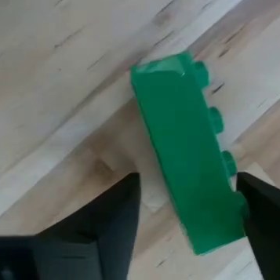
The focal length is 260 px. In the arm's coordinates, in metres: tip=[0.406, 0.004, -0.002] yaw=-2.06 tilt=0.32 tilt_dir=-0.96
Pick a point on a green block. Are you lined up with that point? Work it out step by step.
Green block: pixel (186, 153)
Spot straight below the gripper: (191, 182)
Offset right in the image ≈ -0.008 m
Offset up in the image ≈ 0.016 m
Image right, in the arm's axes = (cos(yaw), sin(yaw)) = (cos(-2.06), sin(-2.06)) = (-0.470, -0.883)
Image up, in the arm's axes = (-sin(yaw), cos(yaw)) = (0.883, -0.470)
Move = offset right · image right + offset up · image up = -0.008 · (-0.470, -0.883) + 0.016 · (0.883, -0.470) = (0.018, 0.000) m
New position = tip + move = (0.406, 0.004) + (0.018, 0.000) = (0.424, 0.004) m
Length of the move = √(0.018² + 0.000²) = 0.018 m
Lined up (within 0.02 m)? 0.018 < 0.02, so yes
